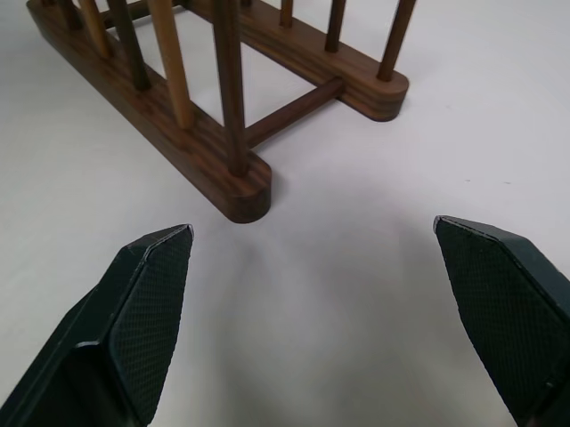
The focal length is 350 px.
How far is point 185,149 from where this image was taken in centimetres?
14.8

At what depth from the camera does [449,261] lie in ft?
0.311

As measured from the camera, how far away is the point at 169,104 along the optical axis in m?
0.166

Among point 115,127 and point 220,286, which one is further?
point 115,127

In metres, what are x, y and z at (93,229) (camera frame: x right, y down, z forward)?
(-0.075, 0.006, 0.140)

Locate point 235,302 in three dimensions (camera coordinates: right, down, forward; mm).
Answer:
(-16, 31, 121)

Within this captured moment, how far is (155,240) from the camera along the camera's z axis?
0.080 metres

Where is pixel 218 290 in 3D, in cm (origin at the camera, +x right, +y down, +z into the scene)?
(-2.2, 2.7, 12.4)

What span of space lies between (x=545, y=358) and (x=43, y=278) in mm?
147

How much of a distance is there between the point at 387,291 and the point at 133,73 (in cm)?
15.1

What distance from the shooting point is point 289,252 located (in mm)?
135

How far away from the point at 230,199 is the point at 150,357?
0.073 meters

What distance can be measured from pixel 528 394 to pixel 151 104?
0.170 m

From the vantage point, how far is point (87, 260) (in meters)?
0.131

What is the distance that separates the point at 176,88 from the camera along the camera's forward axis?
0.138 m

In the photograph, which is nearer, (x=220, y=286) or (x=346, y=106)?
(x=220, y=286)

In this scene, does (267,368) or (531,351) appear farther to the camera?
(267,368)

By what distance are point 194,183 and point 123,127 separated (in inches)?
2.42

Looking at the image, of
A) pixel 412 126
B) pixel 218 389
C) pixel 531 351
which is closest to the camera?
pixel 531 351

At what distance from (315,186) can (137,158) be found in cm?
8.6

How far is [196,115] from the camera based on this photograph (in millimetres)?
160

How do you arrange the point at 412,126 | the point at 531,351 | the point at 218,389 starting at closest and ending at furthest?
the point at 531,351 < the point at 218,389 < the point at 412,126

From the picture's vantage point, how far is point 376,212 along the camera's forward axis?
0.147m
